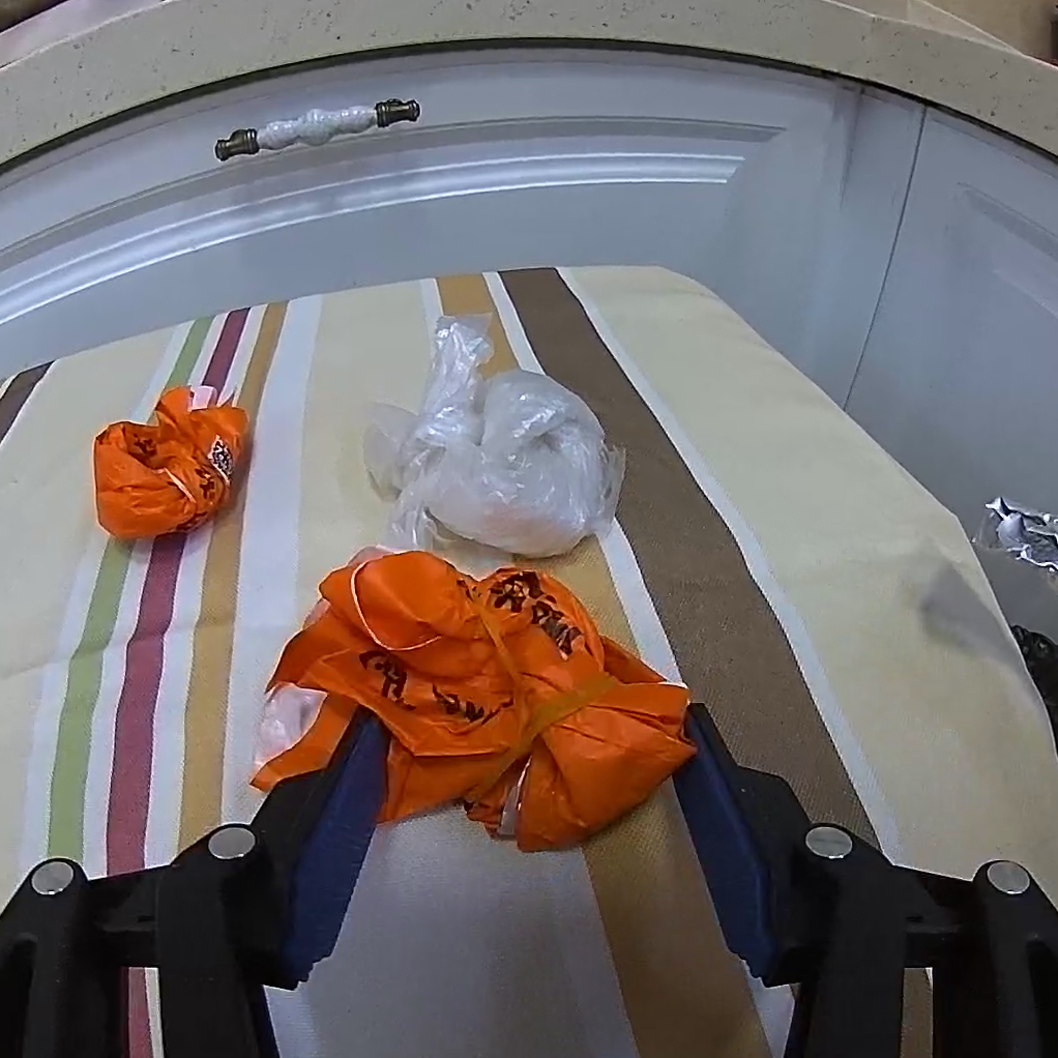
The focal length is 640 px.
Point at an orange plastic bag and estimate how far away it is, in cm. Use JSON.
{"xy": [506, 704], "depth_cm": 10.6}
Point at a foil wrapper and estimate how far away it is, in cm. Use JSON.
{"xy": [1047, 540], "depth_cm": 11.7}
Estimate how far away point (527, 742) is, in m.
0.103
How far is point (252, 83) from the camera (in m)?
0.256
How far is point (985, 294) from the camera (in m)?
0.347
